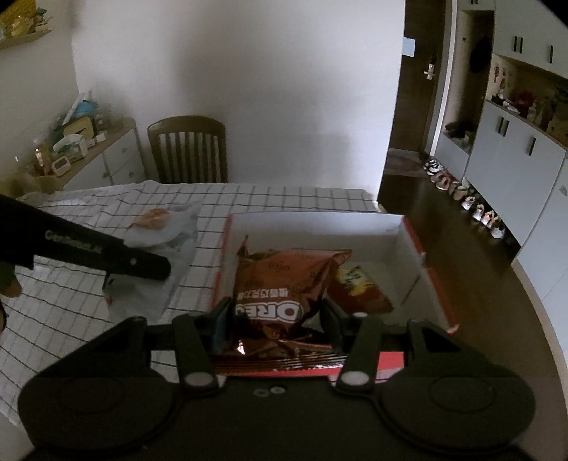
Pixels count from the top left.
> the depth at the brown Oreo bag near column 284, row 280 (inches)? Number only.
5.1
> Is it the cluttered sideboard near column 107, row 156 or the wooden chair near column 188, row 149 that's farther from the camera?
wooden chair
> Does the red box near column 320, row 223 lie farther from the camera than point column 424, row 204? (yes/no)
No
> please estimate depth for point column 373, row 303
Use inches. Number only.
13.4
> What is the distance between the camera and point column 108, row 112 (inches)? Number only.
41.6
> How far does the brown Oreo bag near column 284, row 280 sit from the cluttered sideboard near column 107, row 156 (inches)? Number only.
45.9
